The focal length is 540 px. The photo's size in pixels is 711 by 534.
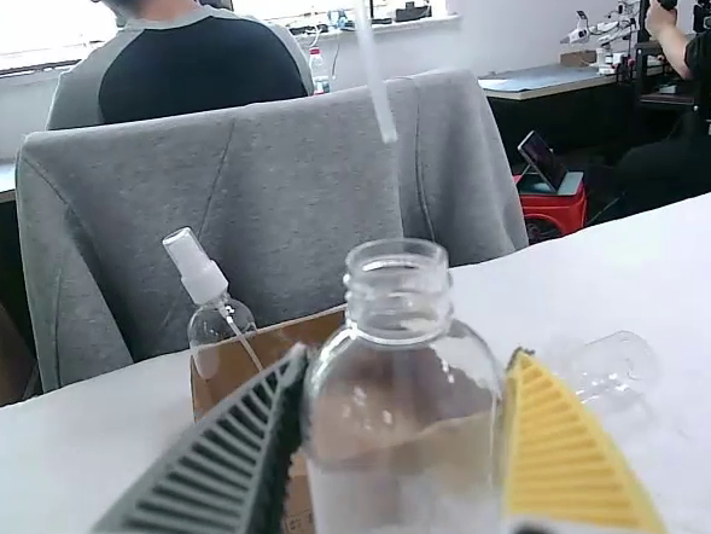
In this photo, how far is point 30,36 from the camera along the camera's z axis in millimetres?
1836

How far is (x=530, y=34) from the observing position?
2477 millimetres

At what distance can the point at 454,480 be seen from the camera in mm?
108

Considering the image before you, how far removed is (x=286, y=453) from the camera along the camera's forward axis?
10.2 centimetres

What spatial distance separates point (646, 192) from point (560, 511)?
1.644 metres

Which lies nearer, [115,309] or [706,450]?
[706,450]

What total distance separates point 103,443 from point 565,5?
270.6 centimetres

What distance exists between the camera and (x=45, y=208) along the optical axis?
0.492m

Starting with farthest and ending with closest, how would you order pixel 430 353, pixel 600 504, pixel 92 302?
pixel 92 302, pixel 430 353, pixel 600 504

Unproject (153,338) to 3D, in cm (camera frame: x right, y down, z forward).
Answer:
(-20.5, 7.3, 55.7)

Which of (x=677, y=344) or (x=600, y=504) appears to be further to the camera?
(x=677, y=344)

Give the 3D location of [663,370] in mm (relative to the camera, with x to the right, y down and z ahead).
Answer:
(204, 68, 361)

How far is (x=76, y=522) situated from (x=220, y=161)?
0.313m

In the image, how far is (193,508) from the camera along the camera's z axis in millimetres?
81

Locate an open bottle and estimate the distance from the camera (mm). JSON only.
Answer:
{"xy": [400, 407], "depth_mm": 105}

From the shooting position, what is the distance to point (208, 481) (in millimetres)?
86

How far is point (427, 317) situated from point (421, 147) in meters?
0.484

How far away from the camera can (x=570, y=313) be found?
0.453 meters
